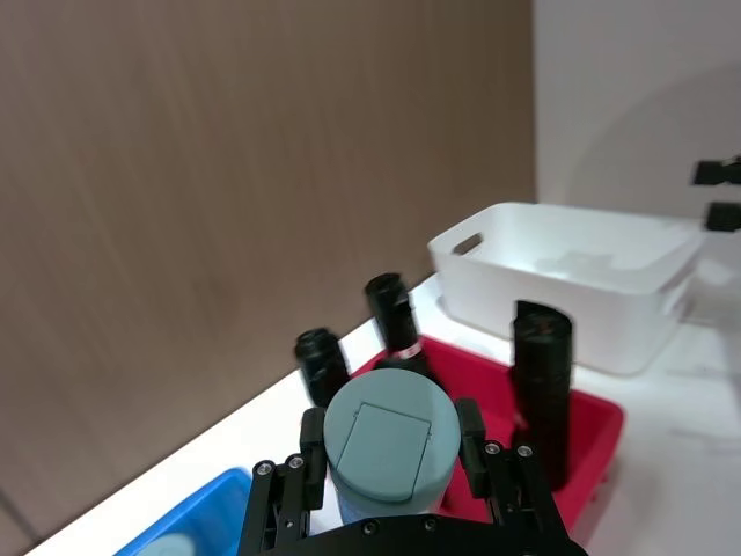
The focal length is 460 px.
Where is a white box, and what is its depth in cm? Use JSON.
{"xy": [616, 271], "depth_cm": 64.2}
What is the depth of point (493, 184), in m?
0.880
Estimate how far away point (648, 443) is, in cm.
43.2
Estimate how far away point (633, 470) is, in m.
0.409
